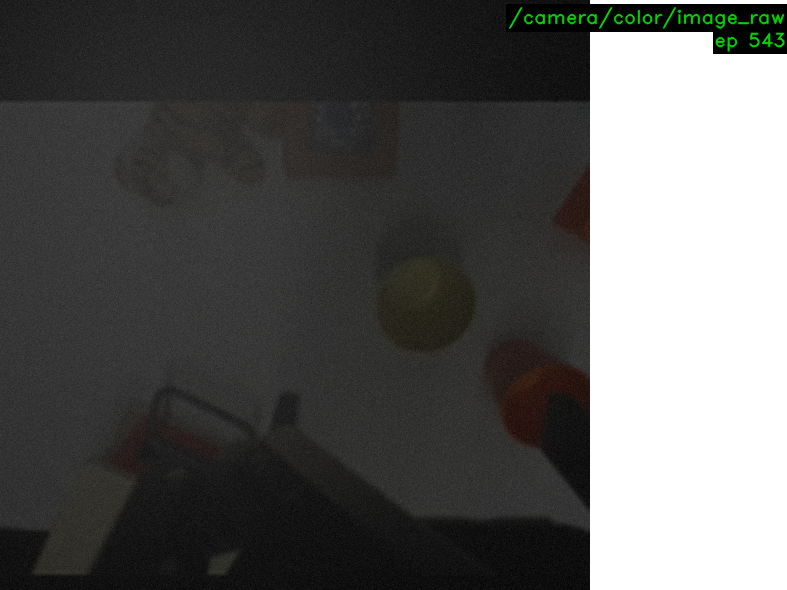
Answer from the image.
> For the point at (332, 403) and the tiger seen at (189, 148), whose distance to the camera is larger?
The point at (332, 403)
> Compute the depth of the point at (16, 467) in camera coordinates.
0.510 m
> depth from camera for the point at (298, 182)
0.415 m
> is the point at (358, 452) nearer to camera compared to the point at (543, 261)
No
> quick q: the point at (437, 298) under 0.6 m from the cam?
Yes
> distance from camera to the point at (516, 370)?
0.375 m
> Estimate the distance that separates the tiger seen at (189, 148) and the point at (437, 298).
0.244 m
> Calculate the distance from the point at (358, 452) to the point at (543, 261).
0.267 m
